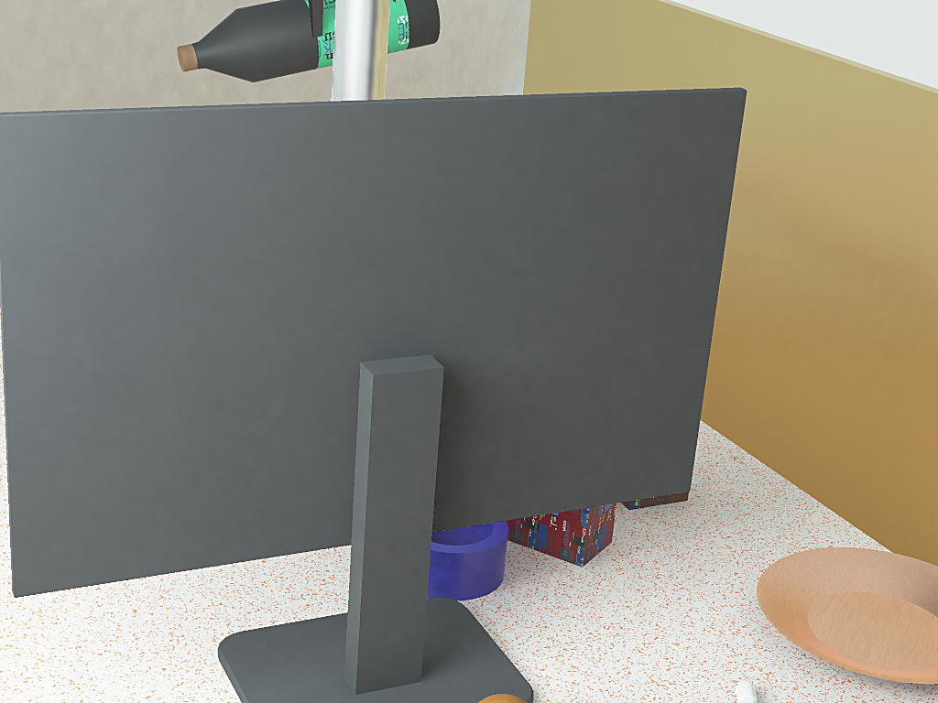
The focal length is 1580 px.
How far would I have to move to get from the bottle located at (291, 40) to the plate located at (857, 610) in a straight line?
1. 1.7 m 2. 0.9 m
2
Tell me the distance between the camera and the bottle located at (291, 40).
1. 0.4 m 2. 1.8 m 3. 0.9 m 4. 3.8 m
2
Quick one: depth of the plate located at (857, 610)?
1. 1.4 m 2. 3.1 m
1
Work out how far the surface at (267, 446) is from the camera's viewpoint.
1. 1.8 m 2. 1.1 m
2
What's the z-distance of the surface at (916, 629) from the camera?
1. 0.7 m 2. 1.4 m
2
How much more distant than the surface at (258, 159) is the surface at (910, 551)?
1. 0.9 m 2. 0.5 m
1
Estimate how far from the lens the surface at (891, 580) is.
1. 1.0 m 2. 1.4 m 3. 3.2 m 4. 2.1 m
2
